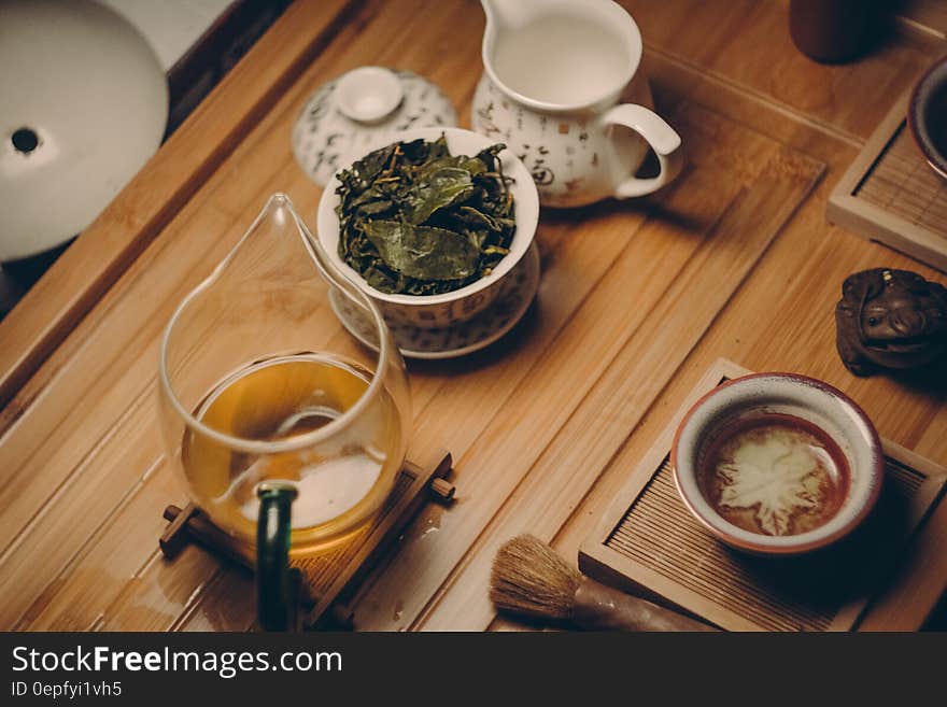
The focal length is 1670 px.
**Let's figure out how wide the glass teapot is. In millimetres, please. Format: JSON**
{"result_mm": 88}

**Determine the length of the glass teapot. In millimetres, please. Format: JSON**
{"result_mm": 152}

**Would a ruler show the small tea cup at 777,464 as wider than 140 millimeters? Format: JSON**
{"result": false}

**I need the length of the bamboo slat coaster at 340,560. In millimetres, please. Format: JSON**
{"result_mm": 107}

